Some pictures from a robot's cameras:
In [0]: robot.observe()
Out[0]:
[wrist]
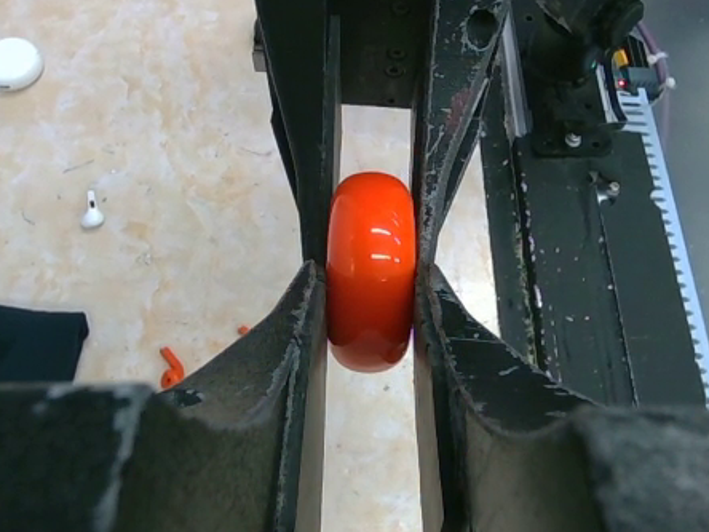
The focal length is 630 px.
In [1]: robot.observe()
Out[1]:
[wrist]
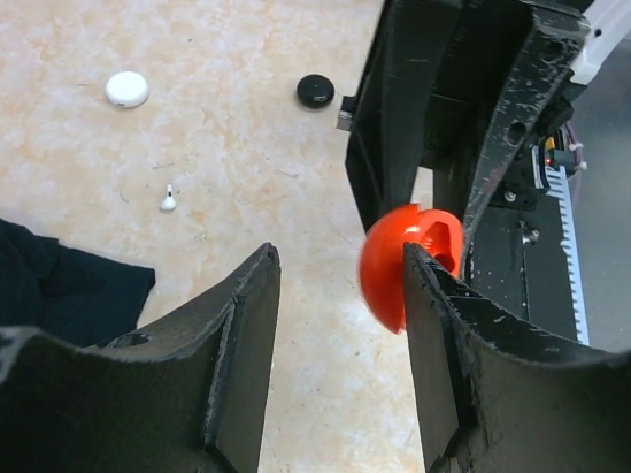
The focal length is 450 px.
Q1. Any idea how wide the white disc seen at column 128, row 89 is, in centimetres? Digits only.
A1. 5.0

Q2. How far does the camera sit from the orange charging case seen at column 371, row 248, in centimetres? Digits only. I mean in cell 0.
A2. 13.3

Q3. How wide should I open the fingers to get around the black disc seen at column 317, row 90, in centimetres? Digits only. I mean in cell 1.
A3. 4.7

